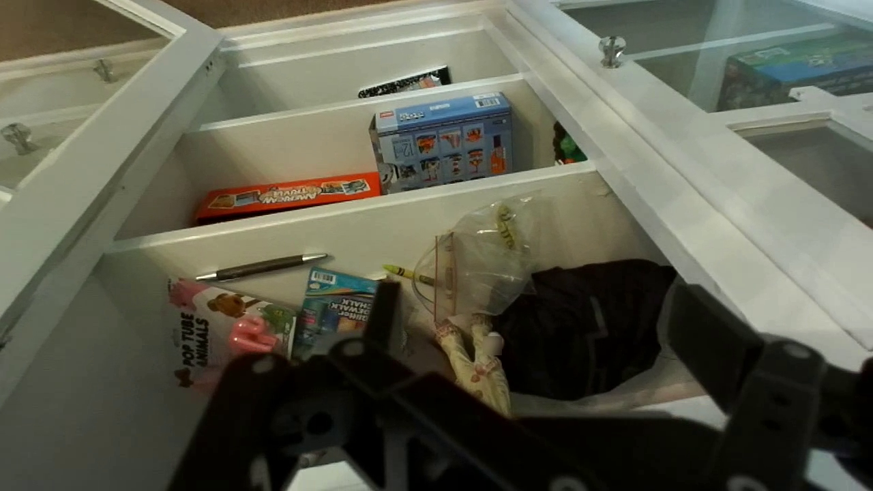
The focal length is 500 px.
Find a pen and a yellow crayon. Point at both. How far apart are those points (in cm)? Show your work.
Pen: at (263, 266), depth ≈ 52.1 cm
Yellow crayon: at (402, 272), depth ≈ 55.3 cm
Gap across the image ≈ 14.2 cm
Depth gap = 55.3 - 52.1 = 3.2 cm
Total distance = sqrt(gap across the image^2 + depth gap^2) = sqrt(14.2^2 + 3.2^2) = 14.6 cm
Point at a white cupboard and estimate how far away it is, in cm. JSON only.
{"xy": [355, 213], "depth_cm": 50.6}
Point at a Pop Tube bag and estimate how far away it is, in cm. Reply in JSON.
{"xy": [232, 320], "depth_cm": 54.3}
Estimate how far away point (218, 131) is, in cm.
72.7
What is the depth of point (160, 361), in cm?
58.7
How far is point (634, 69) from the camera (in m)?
0.592
